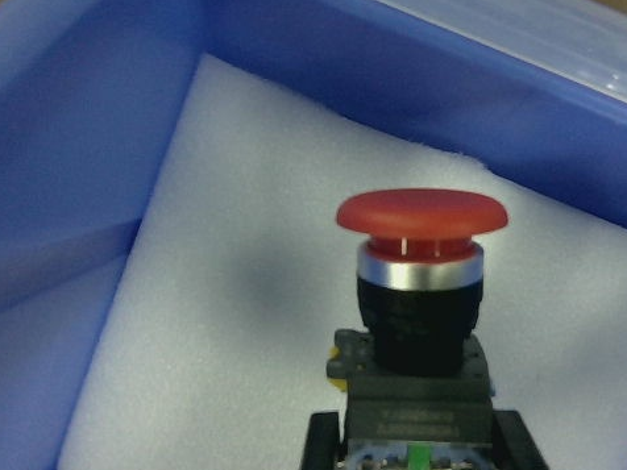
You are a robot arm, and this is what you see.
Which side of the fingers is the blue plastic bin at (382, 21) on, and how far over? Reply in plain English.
To be in line with the blue plastic bin at (382, 21), the fingertips should slide 0.8 cm to the left.
